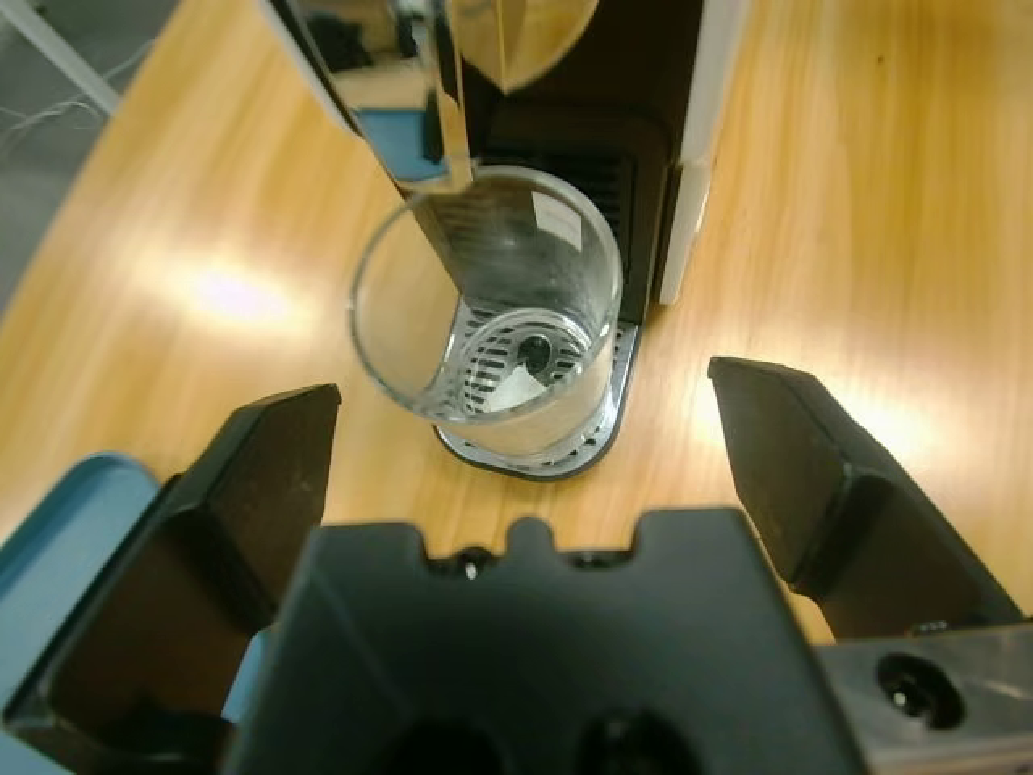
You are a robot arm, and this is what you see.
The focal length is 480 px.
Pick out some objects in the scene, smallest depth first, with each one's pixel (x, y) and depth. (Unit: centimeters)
coffee machine: [620, 102], 10.4 cm
blue plastic tray: [49, 562], 24.9 cm

